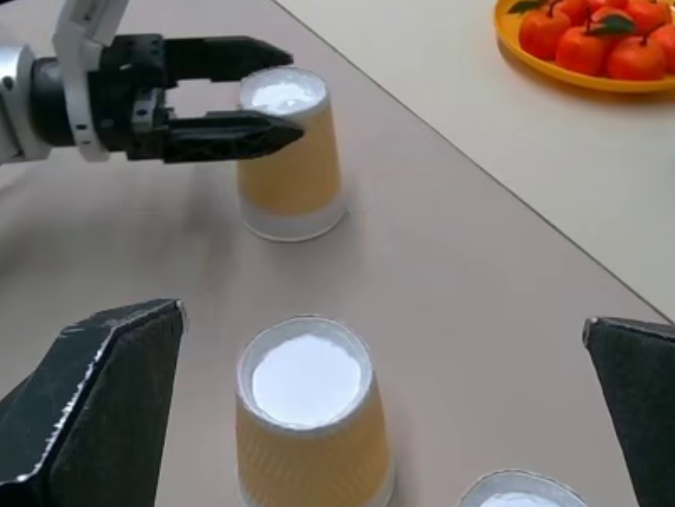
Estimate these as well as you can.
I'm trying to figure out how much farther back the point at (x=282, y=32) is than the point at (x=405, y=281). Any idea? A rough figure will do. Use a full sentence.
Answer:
From the viewpoint, the point at (x=282, y=32) is farther than the point at (x=405, y=281) by approximately 214 mm.
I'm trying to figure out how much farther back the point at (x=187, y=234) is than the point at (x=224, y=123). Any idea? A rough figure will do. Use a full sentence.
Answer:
From the viewpoint, the point at (x=187, y=234) is farther than the point at (x=224, y=123) by approximately 64 mm.
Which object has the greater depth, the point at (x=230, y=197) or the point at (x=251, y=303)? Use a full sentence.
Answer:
As for the point at (x=230, y=197) and the point at (x=251, y=303), the farther away is the point at (x=230, y=197).
